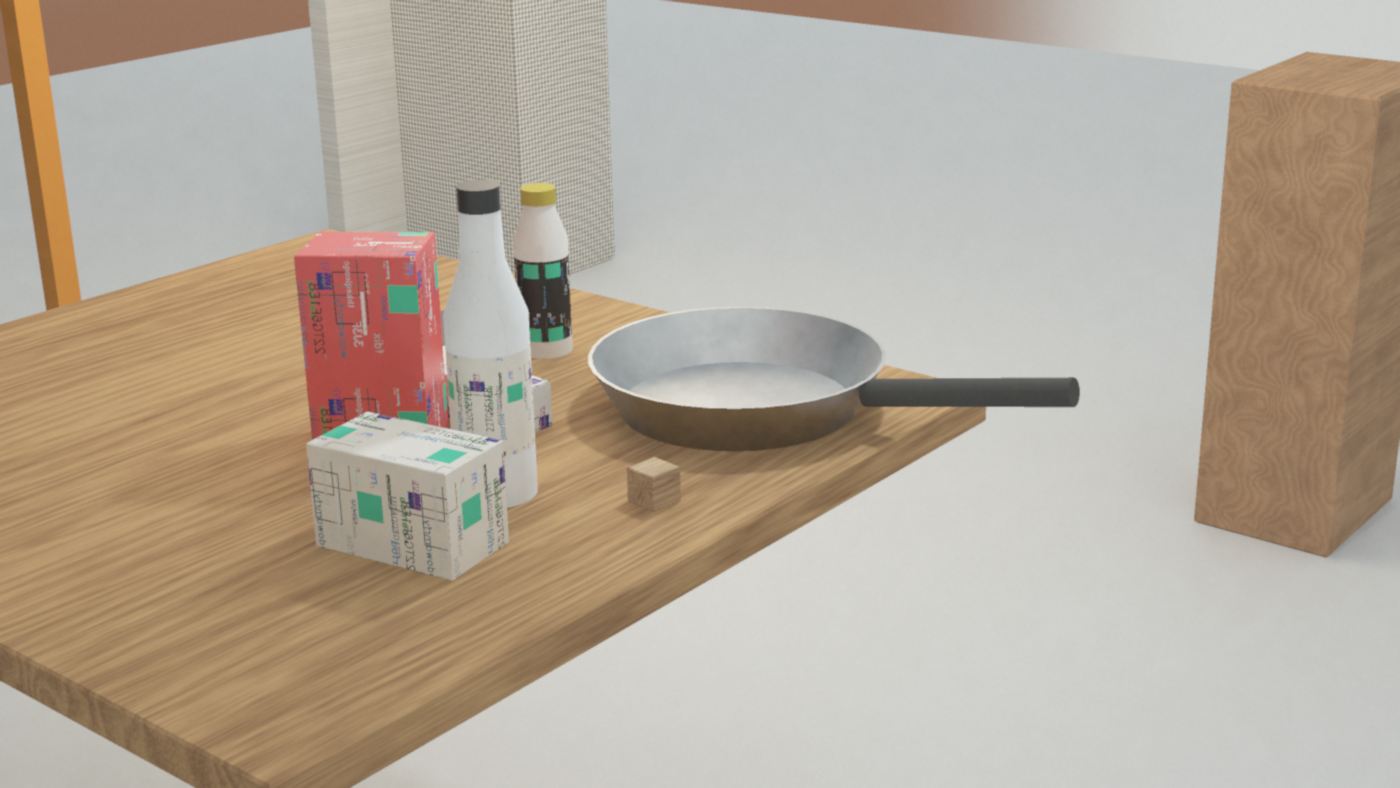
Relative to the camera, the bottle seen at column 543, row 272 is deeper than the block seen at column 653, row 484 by 0.28 m.
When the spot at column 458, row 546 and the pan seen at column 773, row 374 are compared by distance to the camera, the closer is the spot at column 458, row 546.
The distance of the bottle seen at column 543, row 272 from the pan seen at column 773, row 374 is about 0.22 m.
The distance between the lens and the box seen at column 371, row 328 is 1.39 m.
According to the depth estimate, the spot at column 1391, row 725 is 2.19 m from the camera.
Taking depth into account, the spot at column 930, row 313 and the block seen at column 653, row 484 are 2.36 m apart.
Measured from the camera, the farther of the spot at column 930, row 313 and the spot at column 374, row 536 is the spot at column 930, row 313.
